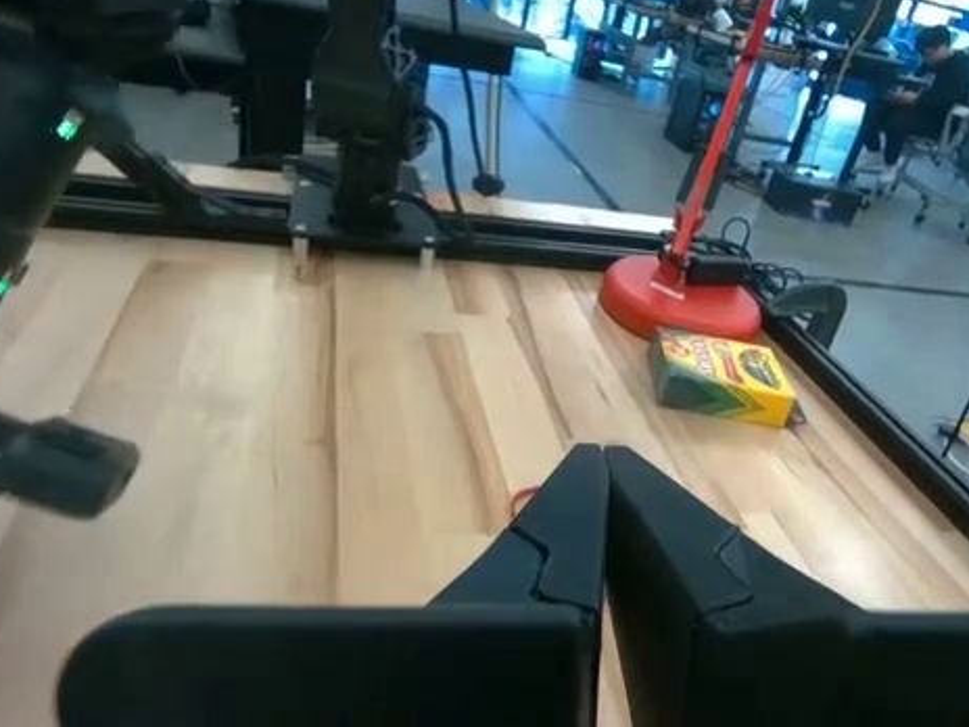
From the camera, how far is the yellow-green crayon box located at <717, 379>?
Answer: Close to 19.1 in.
